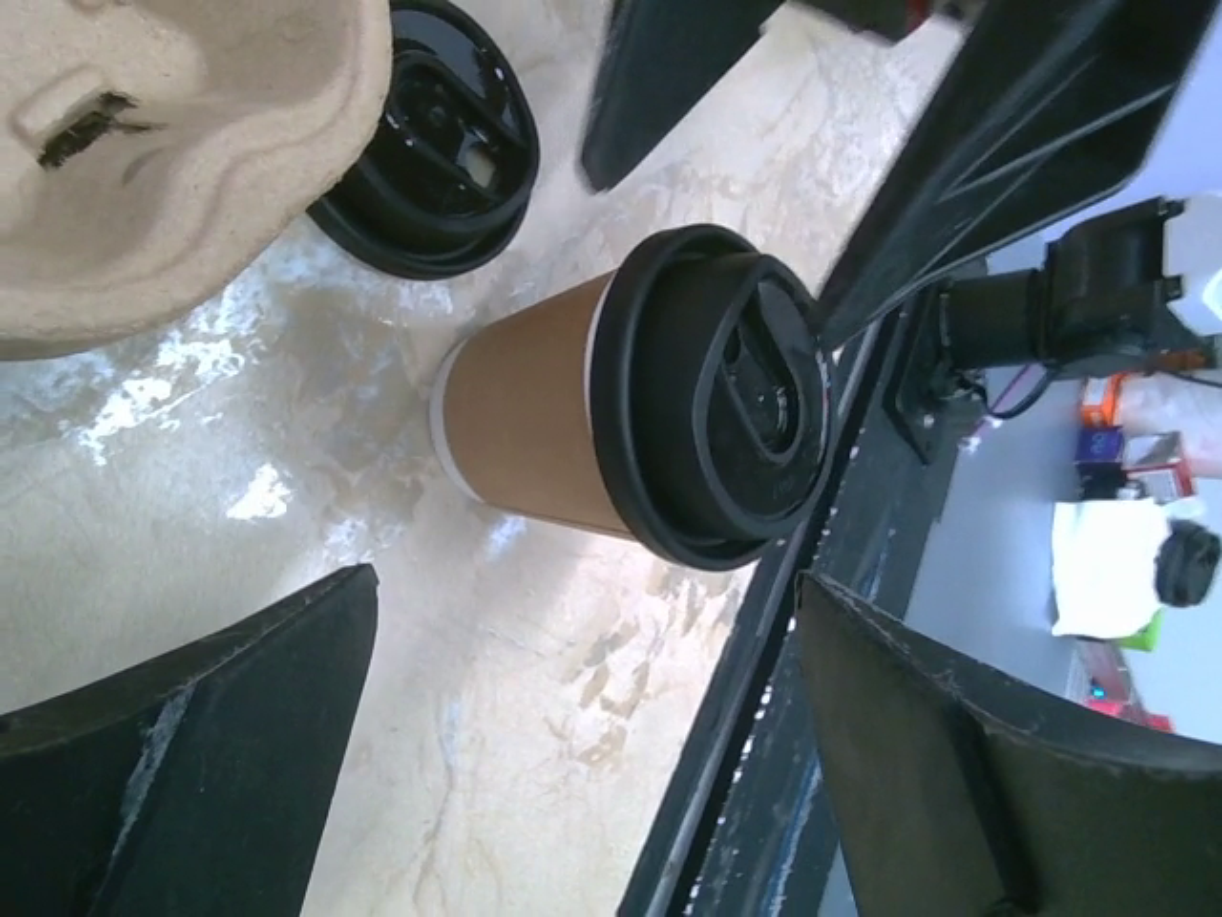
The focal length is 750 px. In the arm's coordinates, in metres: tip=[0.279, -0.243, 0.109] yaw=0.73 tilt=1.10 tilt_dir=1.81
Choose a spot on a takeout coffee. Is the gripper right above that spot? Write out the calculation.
Takeout coffee: pixel (640, 423)
Where the gripper would land: (361, 561)
Error right in the image: about 0.018 m
Error up in the image: about 0.035 m
Image right, in the arm's axes = (cos(yaw), sin(yaw)) = (cos(0.73), sin(0.73)) = (0.745, 0.667)
Image up, in the arm's axes = (-sin(yaw), cos(yaw)) = (-0.667, 0.745)
Move = error right * image right + error up * image up = 0.018 * (0.745, 0.667) + 0.035 * (-0.667, 0.745) = (-0.010, 0.038) m
New position = tip + move = (0.279, -0.243) + (-0.010, 0.038) = (0.269, -0.205) m
Length of the move = sqrt((-0.010)^2 + 0.038^2) = 0.039 m
Lined up (within 0.02 m)? 0.039 >= 0.02, so no
